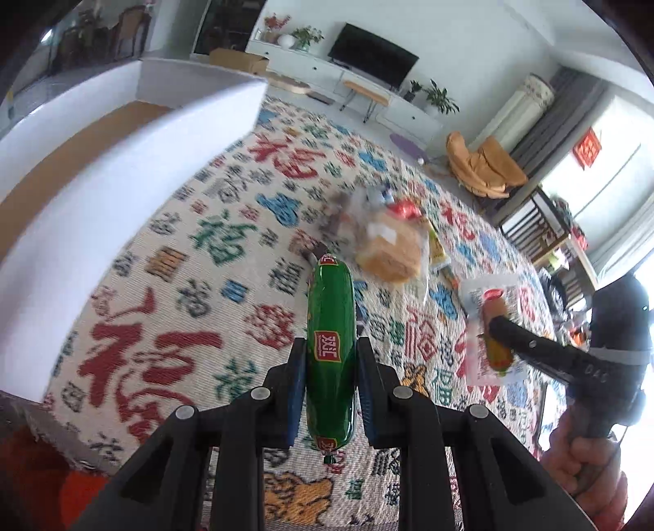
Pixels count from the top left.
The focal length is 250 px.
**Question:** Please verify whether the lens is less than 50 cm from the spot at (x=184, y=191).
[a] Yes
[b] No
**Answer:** [a] Yes

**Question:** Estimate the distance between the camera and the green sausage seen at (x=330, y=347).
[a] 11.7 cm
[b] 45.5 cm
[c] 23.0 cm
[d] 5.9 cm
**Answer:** [a] 11.7 cm

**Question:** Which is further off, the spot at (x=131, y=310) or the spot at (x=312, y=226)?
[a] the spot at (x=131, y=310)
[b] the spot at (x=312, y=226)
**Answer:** [b] the spot at (x=312, y=226)

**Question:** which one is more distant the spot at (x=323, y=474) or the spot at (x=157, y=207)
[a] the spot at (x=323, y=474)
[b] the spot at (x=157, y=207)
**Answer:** [b] the spot at (x=157, y=207)

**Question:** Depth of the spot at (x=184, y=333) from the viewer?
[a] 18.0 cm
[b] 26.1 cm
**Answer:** [a] 18.0 cm

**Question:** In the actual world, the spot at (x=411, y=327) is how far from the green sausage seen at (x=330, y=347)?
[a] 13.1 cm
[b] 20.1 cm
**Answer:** [b] 20.1 cm

